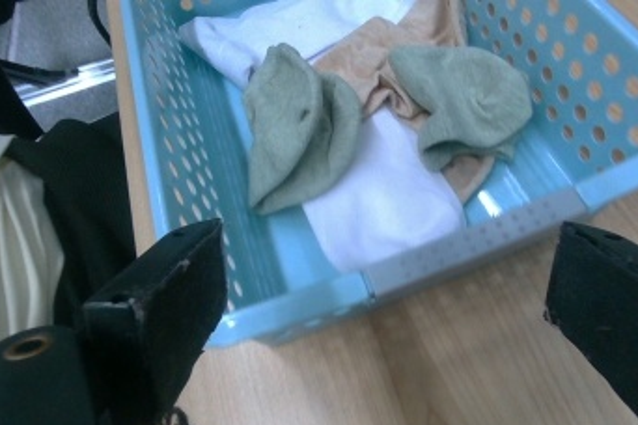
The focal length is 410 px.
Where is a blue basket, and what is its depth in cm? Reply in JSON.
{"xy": [627, 122], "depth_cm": 18.1}
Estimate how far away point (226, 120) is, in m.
0.277
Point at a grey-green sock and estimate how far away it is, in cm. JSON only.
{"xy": [461, 81], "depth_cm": 23.6}
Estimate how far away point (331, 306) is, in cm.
13.2
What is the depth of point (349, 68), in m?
0.272
